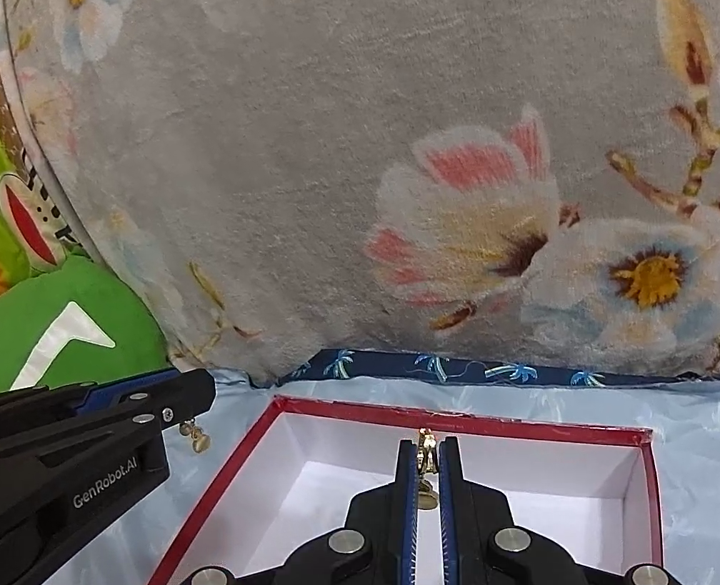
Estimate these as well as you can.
<question>closer to camera: the spot at pixel (130,38) or the spot at pixel (182,317)?</question>
<answer>The spot at pixel (130,38).</answer>
<question>For this image, determine the depth of the spot at pixel (236,109). (Unit: centimeters) No need to be exact.</question>
<answer>Around 36 cm.</answer>
<question>Say whether the spot at pixel (177,285) is located less than 100 cm from the camera that shot this.</question>
<answer>Yep.</answer>
<question>does the spot at pixel (471,473) sit further than 20 cm away from the lens</question>
<answer>Yep.</answer>
<question>Depth of the spot at pixel (488,481) from the viewer (centimeters)? No need to be exact.</question>
<answer>Around 35 cm.</answer>
<question>What depth would a depth sensor at the camera report for the spot at pixel (599,301) (centimeters)? No need to be exact.</question>
<answer>Around 37 cm.</answer>
